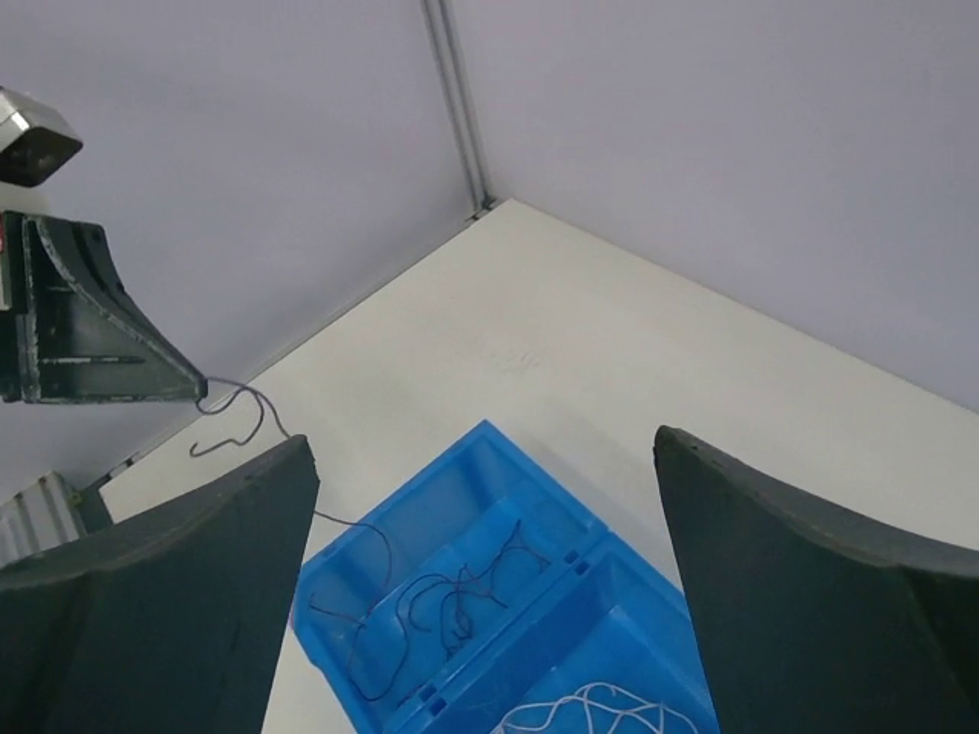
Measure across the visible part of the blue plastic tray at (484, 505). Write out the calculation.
Real span ≈ 23.7 cm
Edge pixels: (327, 679), (536, 467)
Span in the image = √((536 - 327)² + (679 - 467)²) = 298 px
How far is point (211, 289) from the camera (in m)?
0.777
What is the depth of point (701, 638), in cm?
12.1
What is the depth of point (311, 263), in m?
0.857
